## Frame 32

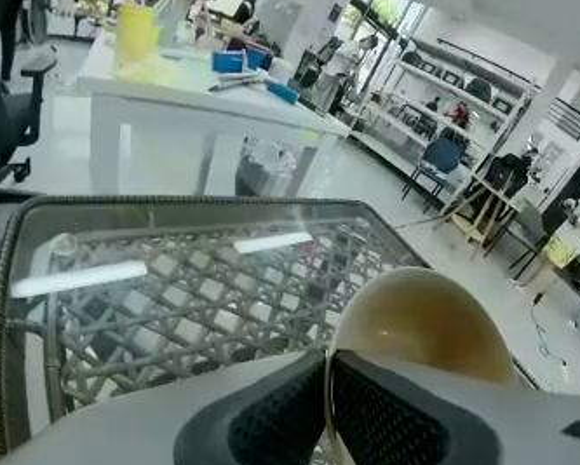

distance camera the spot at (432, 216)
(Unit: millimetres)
2721
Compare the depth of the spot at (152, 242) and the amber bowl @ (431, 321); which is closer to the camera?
amber bowl @ (431, 321)
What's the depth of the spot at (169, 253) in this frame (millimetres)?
309
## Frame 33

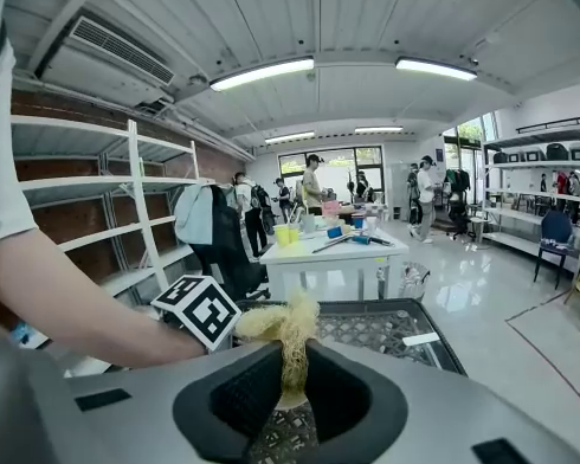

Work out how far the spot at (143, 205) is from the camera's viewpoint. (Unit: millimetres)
1386
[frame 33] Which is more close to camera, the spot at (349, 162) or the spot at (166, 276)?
spot at (166, 276)
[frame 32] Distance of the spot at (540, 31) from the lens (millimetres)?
1896
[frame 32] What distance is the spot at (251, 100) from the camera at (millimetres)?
509
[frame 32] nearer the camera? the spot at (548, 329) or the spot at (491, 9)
spot at (548, 329)
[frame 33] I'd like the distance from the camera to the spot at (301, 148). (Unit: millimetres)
4694
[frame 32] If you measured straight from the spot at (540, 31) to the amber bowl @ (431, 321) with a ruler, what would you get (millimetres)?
4382
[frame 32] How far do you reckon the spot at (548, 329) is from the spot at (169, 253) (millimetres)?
2990
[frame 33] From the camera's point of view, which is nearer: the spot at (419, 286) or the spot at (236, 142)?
spot at (419, 286)
